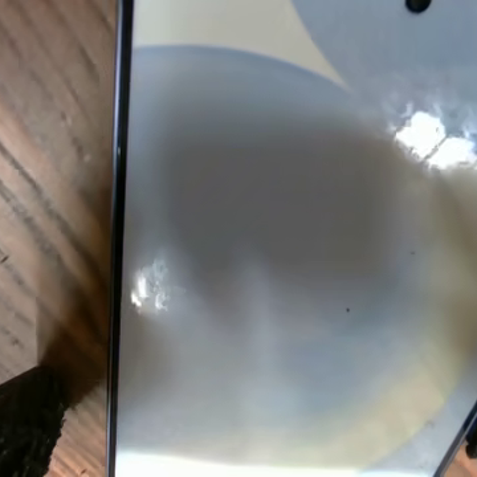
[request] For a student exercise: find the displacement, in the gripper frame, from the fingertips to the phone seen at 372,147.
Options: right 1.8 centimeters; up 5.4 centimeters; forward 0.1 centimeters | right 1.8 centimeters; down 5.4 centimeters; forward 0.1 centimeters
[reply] right 1.8 centimeters; up 5.4 centimeters; forward 0.1 centimeters
